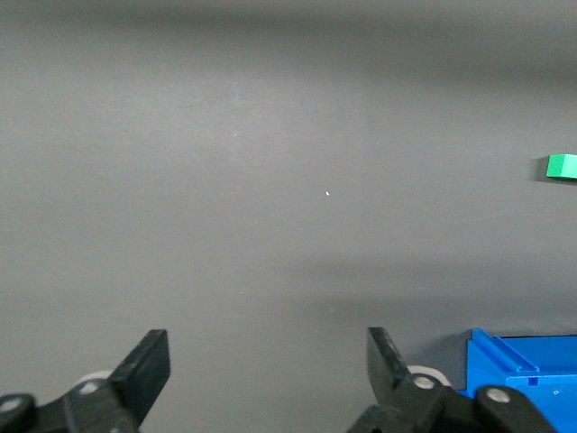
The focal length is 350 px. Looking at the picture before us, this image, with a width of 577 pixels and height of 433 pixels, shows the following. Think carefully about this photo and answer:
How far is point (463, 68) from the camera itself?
551 mm

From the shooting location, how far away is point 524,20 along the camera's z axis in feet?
1.771

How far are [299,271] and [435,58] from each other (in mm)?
410

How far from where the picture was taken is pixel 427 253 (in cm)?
59.2

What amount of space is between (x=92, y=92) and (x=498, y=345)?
77.3 centimetres

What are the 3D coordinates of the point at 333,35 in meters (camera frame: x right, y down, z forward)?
(0.066, -0.292, 0.549)

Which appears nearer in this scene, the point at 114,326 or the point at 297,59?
the point at 297,59

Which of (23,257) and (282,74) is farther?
(23,257)

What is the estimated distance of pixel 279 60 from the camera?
55.6 cm

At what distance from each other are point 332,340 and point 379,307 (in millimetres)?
102

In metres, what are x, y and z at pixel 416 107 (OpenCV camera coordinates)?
(0.201, -0.182, 0.561)

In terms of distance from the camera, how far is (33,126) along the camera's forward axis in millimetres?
578

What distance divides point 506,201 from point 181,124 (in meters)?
0.553

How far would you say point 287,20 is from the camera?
547 millimetres

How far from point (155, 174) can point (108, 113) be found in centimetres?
12.5

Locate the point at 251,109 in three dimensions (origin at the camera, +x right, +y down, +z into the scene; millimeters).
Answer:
(-64, -180, 567)

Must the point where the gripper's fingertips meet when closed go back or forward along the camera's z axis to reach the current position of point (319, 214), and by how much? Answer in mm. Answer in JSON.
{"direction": "forward", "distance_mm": 423}

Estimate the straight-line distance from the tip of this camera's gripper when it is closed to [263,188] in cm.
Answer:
43.7

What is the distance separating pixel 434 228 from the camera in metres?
0.586

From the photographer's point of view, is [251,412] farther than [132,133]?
Yes

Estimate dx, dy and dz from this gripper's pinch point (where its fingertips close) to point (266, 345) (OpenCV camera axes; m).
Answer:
(-0.034, 0.161, 0.456)

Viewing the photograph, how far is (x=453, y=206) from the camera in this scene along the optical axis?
58.1 cm

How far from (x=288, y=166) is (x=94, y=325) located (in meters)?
0.448

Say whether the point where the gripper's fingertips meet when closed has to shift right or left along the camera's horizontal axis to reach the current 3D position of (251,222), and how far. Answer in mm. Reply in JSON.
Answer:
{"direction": "left", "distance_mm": 56}

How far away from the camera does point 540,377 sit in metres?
0.457
